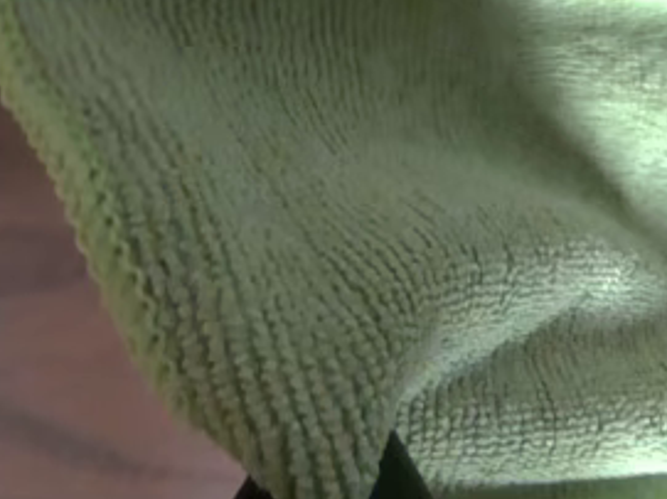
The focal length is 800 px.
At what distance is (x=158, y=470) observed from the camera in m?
0.196

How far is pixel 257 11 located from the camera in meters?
0.116

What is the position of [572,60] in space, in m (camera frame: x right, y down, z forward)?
(0.048, -0.038, 0.159)

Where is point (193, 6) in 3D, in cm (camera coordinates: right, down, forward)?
(-2.0, -3.4, 11.0)

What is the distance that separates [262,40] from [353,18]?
0.72 inches

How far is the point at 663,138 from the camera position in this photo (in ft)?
0.591

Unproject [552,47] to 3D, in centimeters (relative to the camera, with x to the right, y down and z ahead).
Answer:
(4.3, -4.0, 15.5)

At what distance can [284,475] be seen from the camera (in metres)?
0.076

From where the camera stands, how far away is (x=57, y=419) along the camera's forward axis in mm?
168

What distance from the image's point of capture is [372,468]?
0.259 feet

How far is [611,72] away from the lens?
0.543 ft

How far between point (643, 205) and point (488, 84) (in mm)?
62

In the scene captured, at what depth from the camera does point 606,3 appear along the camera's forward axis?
0.525 feet

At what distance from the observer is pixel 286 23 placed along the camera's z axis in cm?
12.0
